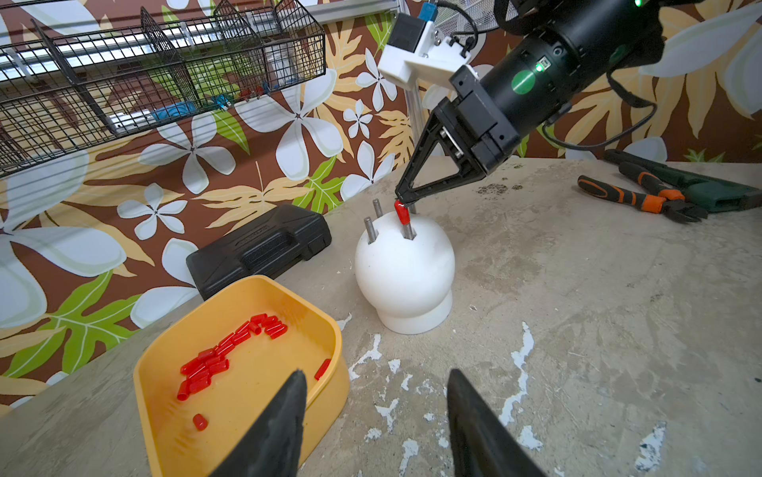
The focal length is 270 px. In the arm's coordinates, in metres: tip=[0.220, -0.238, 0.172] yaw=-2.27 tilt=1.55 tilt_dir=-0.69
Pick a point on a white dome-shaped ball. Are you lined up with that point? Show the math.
White dome-shaped ball: pixel (405, 271)
Going straight down, the gripper lands: below the image
Error right in the image: about 0.008 m
Error up in the image: about 0.160 m
Image right, in the arm's axes = (cos(yaw), sin(yaw)) = (cos(-2.27), sin(-2.27)) = (-0.644, -0.765)
Image up, in the arm's axes = (-sin(yaw), cos(yaw)) = (0.765, -0.644)
Move = error right * image right + error up * image up = 0.008 * (-0.644, -0.765) + 0.160 * (0.765, -0.644) = (0.117, -0.109) m
New position = tip + move = (0.220, -0.238) + (0.117, -0.109) = (0.337, -0.347) m
Distance to move = sqrt(0.117^2 + (-0.109)^2) = 0.160 m
Lined up (within 0.02 m)? 0.160 >= 0.02, so no
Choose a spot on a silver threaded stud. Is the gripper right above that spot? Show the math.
Silver threaded stud: pixel (408, 232)
Going straight down, the gripper lands: below the image
Error right in the image: about 0.020 m
Error up in the image: about 0.184 m
Image right, in the arm's axes = (cos(yaw), sin(yaw)) = (cos(-2.27), sin(-2.27)) = (-0.644, -0.765)
Image up, in the arm's axes = (-sin(yaw), cos(yaw)) = (0.765, -0.644)
Move = error right * image right + error up * image up = 0.020 * (-0.644, -0.765) + 0.184 * (0.765, -0.644) = (0.128, -0.134) m
New position = tip + move = (0.220, -0.238) + (0.128, -0.134) = (0.348, -0.372) m
Distance to move = sqrt(0.128^2 + (-0.134)^2) = 0.185 m
Lined up (within 0.02 m)? 0.185 >= 0.02, so no
